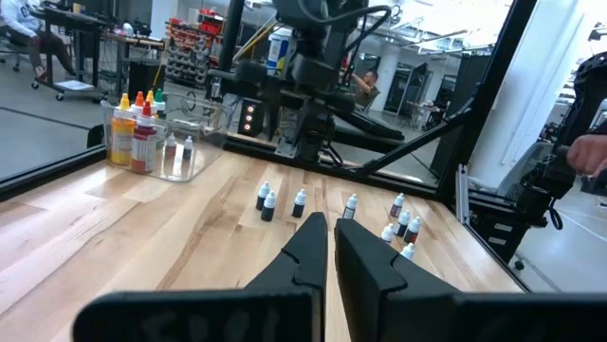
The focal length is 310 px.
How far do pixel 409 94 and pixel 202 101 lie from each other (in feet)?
14.279

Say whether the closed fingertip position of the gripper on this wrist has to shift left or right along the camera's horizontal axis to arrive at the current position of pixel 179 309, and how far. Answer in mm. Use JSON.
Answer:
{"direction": "left", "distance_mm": 24}

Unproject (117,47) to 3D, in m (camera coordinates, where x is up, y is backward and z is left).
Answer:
(1.480, -3.573, 2.222)

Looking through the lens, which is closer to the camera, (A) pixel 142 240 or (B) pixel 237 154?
(A) pixel 142 240

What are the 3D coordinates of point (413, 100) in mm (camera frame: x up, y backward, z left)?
(1080, -4488, -1580)

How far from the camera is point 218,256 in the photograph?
1.240 feet

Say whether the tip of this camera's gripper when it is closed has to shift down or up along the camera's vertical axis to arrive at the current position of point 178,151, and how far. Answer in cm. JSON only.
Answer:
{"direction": "up", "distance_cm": 5.9}

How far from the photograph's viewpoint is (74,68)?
11.867 feet

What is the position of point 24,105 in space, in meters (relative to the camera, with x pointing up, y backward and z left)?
(0.671, -3.000, 2.783)

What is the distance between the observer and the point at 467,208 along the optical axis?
27.72 inches

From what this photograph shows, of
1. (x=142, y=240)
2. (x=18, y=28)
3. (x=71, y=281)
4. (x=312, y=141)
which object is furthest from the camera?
(x=18, y=28)

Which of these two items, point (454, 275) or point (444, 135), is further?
point (444, 135)

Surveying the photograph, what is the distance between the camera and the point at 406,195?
30.66 inches

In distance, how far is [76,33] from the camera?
350.8 centimetres

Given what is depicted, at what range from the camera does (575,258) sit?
263.6 cm

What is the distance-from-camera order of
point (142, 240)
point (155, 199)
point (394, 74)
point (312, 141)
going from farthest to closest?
point (394, 74)
point (312, 141)
point (155, 199)
point (142, 240)

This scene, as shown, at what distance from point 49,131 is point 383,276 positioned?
341.9 cm

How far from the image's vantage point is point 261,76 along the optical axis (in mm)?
435

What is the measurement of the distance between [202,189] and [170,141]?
10.3 centimetres

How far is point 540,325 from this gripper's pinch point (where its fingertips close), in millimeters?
75

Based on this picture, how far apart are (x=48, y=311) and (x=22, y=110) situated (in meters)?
3.691

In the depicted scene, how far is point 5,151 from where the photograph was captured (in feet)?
7.175

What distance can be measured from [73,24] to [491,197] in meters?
4.315

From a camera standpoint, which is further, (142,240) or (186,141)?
(186,141)

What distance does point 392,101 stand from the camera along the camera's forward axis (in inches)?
179.70

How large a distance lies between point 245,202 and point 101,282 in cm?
25.4

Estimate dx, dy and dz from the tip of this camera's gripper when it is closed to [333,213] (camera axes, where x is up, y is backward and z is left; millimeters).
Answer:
(-54, -461, -40)
